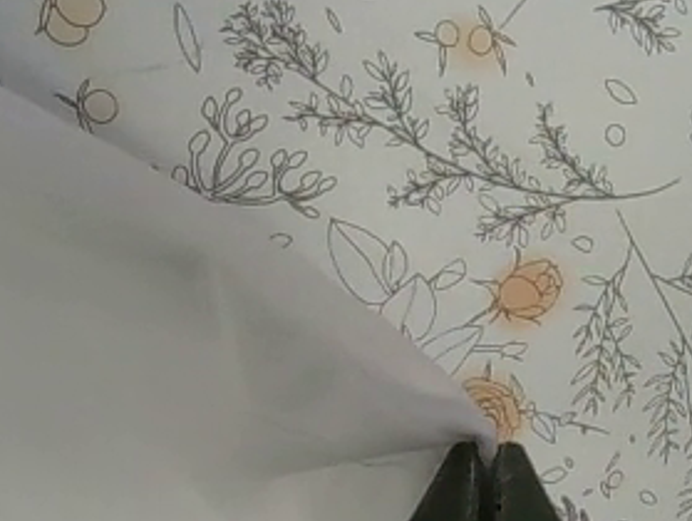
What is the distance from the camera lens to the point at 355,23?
22.6cm

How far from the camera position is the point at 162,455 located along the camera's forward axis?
0.752 ft

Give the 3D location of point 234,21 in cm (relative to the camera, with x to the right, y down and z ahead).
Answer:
(-2.3, -5.1, 21.8)

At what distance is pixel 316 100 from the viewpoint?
22.8cm

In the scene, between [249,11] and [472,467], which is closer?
[472,467]

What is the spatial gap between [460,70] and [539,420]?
102mm

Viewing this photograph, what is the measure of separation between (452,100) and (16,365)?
11.5cm

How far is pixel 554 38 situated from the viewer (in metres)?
0.243

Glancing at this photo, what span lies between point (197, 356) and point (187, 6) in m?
0.075

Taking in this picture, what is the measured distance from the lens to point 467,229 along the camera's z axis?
249 millimetres

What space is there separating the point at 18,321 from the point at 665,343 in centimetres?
17.6

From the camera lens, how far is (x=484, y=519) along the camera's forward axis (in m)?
0.111

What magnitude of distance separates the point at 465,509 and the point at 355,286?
0.135 metres

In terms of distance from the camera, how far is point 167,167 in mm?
221

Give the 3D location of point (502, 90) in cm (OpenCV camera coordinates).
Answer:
(3.9, -4.2, 24.2)

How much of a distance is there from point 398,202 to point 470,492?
0.131 m

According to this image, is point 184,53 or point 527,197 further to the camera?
point 527,197

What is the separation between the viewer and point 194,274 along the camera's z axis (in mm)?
219

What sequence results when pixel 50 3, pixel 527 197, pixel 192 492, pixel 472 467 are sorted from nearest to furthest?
pixel 472 467, pixel 50 3, pixel 192 492, pixel 527 197

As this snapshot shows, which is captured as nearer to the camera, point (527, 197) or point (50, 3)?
point (50, 3)

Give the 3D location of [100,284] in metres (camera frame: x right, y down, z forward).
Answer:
(-0.051, 0.005, 0.216)

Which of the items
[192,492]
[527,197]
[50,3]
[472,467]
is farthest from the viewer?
[527,197]

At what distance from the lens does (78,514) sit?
0.228 meters
